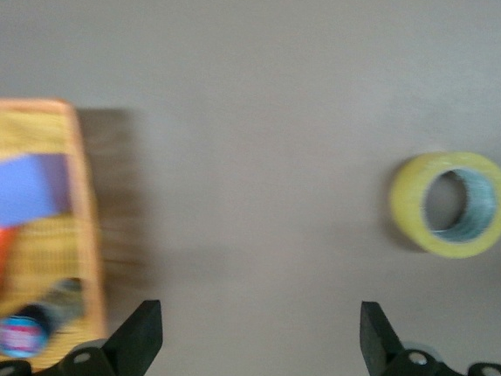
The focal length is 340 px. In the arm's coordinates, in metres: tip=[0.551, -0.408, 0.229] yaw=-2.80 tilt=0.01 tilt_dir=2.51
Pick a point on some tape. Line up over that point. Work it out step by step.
Tape: at (483, 219)
Going straight down, the gripper lands at: (272, 227)
Error right in the picture ≈ 0.232 m
Error up in the picture ≈ 0.010 m
Picture right, in the arm's axes = (cos(yaw), sin(yaw)) = (cos(-2.80), sin(-2.80)) = (-0.942, -0.335)
Picture up, in the arm's axes = (-sin(yaw), cos(yaw)) = (0.335, -0.942)
Move = error right × picture right + error up × picture up = 0.232 × (-0.942, -0.335) + 0.010 × (0.335, -0.942) = (-0.215, -0.087) m
New position = tip + move = (0.551, -0.408) + (-0.215, -0.087) = (0.336, -0.495) m
Distance to move = √((-0.215)² + (-0.087)²) = 0.232 m
Lined up before the move (within 0.02 m)? 0.232 ≥ 0.02, so no
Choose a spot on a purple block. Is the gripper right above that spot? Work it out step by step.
Purple block: at (33, 180)
Going straight down, the gripper lands at: (272, 227)
Error right in the picture ≈ -0.222 m
Error up in the picture ≈ 0.064 m
Picture right, in the arm's axes = (cos(yaw), sin(yaw)) = (cos(-2.80), sin(-2.80)) = (-0.942, -0.335)
Picture up, in the arm's axes = (-sin(yaw), cos(yaw)) = (0.335, -0.942)
Move = error right × picture right + error up × picture up = -0.222 × (-0.942, -0.335) + 0.064 × (0.335, -0.942) = (0.231, 0.014) m
New position = tip + move = (0.551, -0.408) + (0.231, 0.014) = (0.782, -0.394) m
Distance to move = √(0.231² + 0.014²) = 0.231 m
Lined up (within 0.02 m)? 0.231 ≥ 0.02, so no
